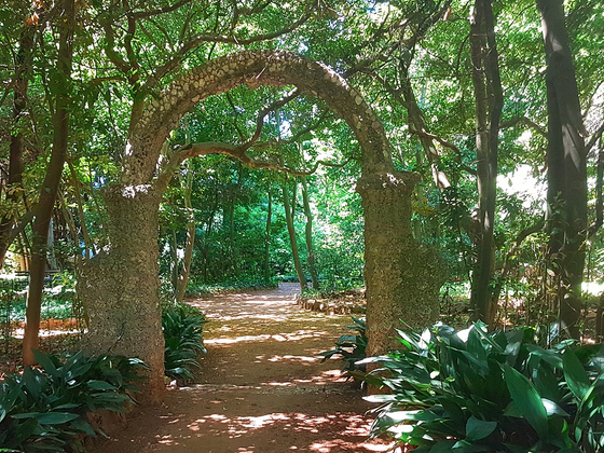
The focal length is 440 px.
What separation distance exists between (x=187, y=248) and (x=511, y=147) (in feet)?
24.2

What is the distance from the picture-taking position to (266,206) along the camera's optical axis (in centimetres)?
2305

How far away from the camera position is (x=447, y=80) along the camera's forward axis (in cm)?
884

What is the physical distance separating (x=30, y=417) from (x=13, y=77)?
110 inches

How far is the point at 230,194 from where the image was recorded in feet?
61.3

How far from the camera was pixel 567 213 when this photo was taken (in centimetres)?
372

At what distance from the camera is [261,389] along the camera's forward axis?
15.9 feet

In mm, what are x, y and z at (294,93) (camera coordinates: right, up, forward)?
(-95, 1558, 5223)

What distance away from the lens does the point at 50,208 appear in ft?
12.3

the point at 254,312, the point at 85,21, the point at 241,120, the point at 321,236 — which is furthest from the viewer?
the point at 321,236

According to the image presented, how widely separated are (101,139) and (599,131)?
775cm

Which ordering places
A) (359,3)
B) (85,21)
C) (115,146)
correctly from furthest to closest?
(115,146), (359,3), (85,21)

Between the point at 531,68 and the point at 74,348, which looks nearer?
the point at 74,348

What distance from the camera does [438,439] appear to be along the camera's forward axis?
255 cm

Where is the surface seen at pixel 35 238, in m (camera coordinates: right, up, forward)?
(-2.30, -0.11, 3.60)

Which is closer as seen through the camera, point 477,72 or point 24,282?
point 477,72

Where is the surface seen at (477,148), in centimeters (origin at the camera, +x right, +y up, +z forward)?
(198, 89, 529)

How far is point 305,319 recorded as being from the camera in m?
10.8

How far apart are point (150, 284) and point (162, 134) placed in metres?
1.47

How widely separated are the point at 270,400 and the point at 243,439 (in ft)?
3.07

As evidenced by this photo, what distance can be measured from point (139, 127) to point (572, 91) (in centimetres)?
377

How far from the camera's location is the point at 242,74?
4.27 metres
